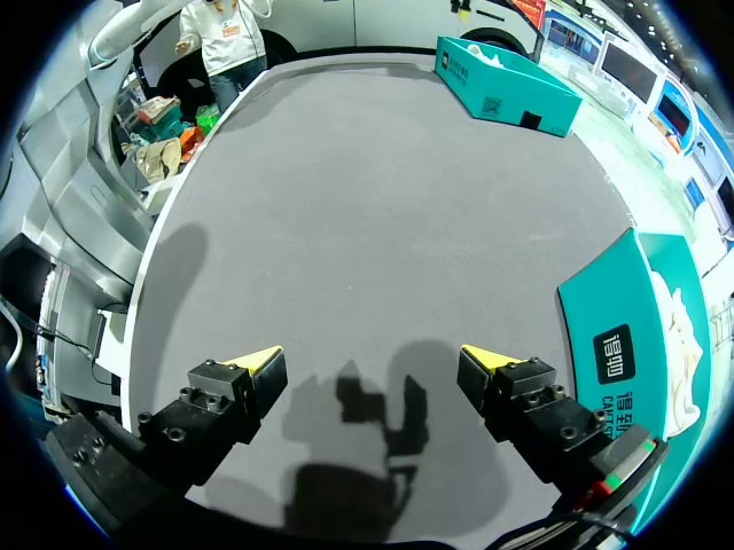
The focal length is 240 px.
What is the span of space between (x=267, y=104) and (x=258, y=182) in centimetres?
34.1

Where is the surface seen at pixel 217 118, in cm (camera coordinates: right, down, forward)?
(-122.3, -114.6, 137.9)

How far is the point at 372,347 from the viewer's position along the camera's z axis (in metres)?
0.23

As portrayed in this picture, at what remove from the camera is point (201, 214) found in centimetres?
32.2

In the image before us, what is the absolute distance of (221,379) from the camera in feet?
0.21

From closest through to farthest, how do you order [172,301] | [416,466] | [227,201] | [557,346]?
1. [416,466]
2. [557,346]
3. [172,301]
4. [227,201]

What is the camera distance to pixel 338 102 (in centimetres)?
46.7

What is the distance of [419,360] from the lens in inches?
8.67

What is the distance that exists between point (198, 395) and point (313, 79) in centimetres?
79.9

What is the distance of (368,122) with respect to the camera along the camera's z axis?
41.6 centimetres

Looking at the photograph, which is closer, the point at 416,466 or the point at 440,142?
the point at 416,466

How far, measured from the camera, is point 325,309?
0.25 metres

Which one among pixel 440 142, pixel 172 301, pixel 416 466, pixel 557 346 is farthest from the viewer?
pixel 440 142

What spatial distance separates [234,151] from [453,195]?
42.1 centimetres

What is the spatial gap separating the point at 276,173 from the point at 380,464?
412 millimetres

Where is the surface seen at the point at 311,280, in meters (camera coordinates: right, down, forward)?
(-0.067, 0.018, 0.264)

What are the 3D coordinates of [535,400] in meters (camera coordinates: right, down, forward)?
(0.055, 0.046, 0.058)

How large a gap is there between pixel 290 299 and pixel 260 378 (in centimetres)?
17.4

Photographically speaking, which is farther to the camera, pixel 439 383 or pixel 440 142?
pixel 440 142

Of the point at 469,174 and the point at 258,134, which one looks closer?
the point at 469,174

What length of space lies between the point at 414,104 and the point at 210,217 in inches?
18.51

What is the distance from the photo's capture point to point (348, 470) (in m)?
0.17

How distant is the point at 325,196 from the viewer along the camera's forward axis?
32.2 centimetres
